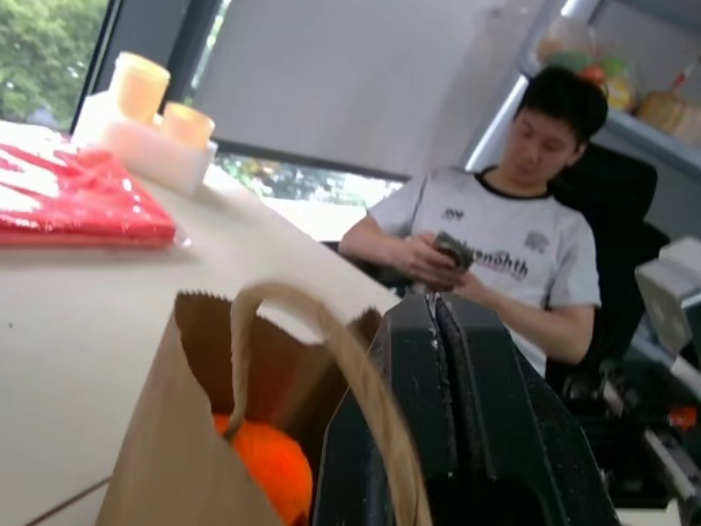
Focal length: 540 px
Input: What's the distance to the surface at column 465, row 185 from the camera position (m)? Number only.
Output: 1.178
Input: How far away from the viewer does the person at column 500, row 252 sit (m)? Number only. Not visible? Then just say 'N/A'.
Output: 1.094
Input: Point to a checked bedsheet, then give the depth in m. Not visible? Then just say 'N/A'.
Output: N/A
